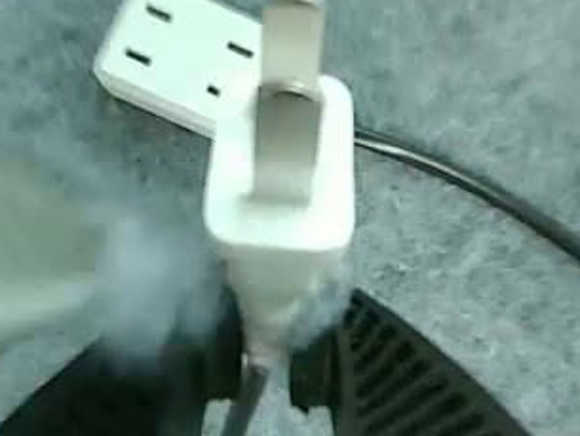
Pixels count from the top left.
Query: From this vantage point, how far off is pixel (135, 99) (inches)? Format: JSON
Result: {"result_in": 8.6}
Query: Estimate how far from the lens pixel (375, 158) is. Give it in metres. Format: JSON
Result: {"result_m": 0.225}
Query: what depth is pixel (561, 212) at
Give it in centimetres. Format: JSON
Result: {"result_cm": 22.4}
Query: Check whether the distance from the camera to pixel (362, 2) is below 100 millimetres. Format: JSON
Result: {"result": false}
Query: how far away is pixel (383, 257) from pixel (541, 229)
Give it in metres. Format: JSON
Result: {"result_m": 0.042}
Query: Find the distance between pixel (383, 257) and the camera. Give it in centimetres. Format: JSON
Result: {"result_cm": 22.4}
